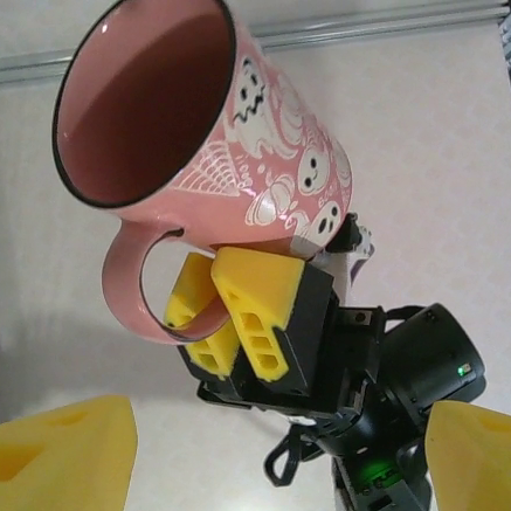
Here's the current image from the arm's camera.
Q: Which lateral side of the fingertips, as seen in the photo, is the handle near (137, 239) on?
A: left
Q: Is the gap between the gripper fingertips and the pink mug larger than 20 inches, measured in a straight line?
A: no
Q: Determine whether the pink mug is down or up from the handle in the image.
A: up
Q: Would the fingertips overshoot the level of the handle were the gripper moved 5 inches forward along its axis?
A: yes
